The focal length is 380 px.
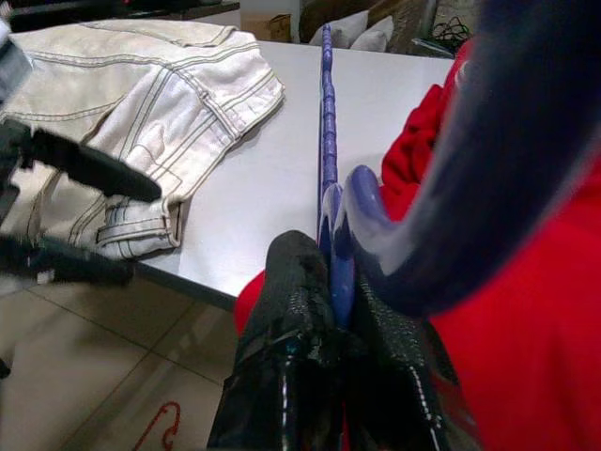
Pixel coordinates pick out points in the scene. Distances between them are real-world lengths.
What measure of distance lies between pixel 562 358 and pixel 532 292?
1.04 inches

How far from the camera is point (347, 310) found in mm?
70

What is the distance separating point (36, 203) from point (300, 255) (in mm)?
283

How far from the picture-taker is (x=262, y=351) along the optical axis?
0.188ft

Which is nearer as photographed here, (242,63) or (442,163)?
(442,163)

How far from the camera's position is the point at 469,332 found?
0.502 feet

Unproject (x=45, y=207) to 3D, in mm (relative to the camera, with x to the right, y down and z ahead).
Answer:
(-191, -10, 281)

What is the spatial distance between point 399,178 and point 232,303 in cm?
15.3

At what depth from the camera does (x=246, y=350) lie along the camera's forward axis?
2.36 inches

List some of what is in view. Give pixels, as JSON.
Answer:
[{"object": "hanger", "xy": [327, 141]}]

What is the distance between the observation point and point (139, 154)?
324mm

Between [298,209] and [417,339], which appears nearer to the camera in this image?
[417,339]

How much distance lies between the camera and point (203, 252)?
254 millimetres

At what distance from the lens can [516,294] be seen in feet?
0.516

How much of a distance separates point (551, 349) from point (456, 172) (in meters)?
0.133

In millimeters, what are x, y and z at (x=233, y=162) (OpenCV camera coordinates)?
(-63, -55, 356)

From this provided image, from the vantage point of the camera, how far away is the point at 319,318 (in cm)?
6.1

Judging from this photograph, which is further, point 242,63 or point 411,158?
point 242,63
